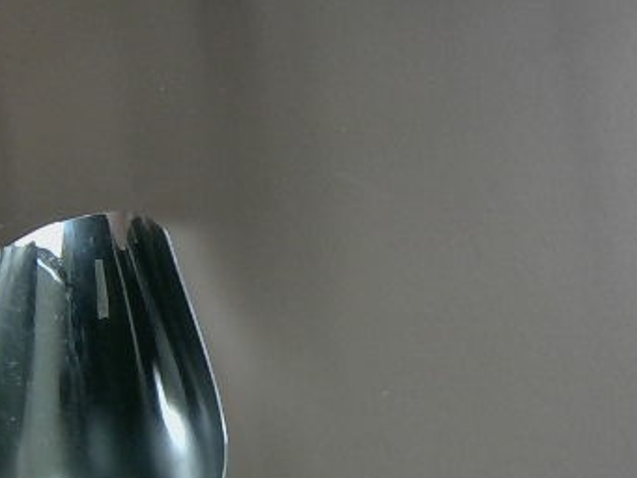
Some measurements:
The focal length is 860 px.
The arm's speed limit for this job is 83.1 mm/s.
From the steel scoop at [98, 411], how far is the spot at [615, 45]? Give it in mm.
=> 260
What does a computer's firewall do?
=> A firewall filters network traffic to block connections that aren't allowed.
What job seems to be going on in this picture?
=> No clear task can be made out, as nothing is visibly being picked up or moved.
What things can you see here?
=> A shiny curved metal piece and a plain grey-brown surface.
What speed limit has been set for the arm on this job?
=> The arm's speed limit is set to 83.1 mm/s.
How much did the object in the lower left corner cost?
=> I can't tell its price from the photo.
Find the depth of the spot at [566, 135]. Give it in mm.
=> 358
